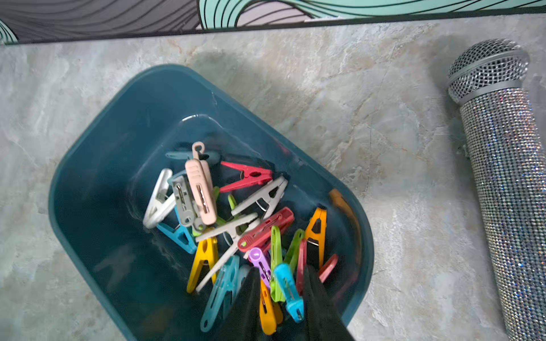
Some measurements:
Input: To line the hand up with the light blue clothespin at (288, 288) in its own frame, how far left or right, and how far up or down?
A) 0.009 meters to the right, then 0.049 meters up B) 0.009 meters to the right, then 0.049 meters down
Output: B
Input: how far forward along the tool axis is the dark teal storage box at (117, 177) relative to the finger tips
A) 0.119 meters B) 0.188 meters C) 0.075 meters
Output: A
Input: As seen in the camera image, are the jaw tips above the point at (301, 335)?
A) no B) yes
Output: B
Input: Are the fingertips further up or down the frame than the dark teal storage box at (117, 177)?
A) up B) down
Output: B
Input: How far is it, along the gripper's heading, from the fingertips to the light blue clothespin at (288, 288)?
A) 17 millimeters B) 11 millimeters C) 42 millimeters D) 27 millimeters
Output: D
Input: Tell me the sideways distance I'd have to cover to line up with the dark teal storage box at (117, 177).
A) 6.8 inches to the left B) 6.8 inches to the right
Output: A
